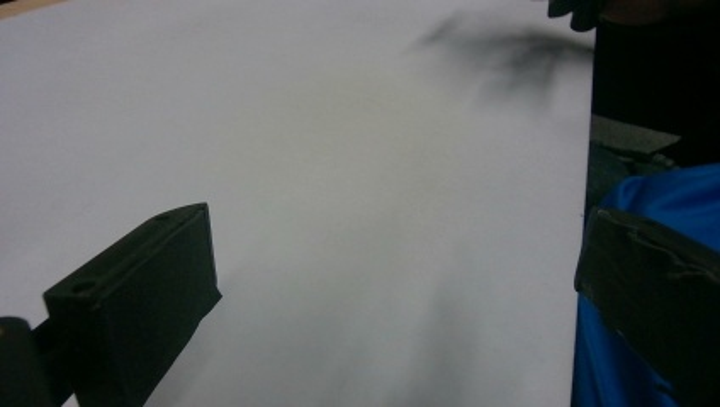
- Can you tell if the blue cloth at [681, 199] is more than 400 mm away from the camera? Write 1 for yes and 0 for no.
= 0
- Can you tell if the spot at [22, 148] is more than 100 mm away from the camera? Write 1 for yes and 0 for no.
= 1
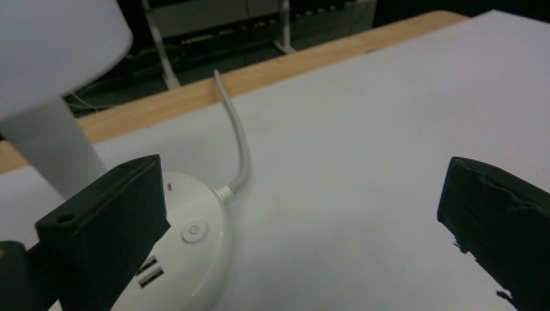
- Can you tell if the stem at [55, 149] is more than 240 mm away from the camera? Write 1 for yes and 0 for no.
= 0
- Can you tell if the power button at [193, 231] is more than 300 mm away from the camera? Write 1 for yes and 0 for no.
= 0
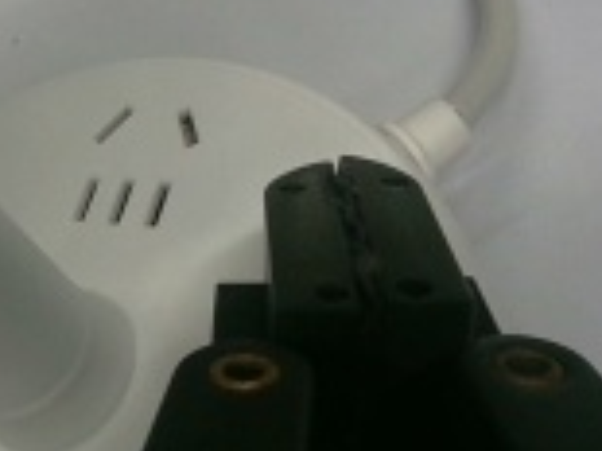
- Can you tell if the spot at [122, 406] is more than 200 mm away from the camera? Write 1 for yes and 0 for no.
= 0
- Can you tell if the spot at [440, 29] is more than 300 mm away from the camera? Write 1 for yes and 0 for no.
= 0
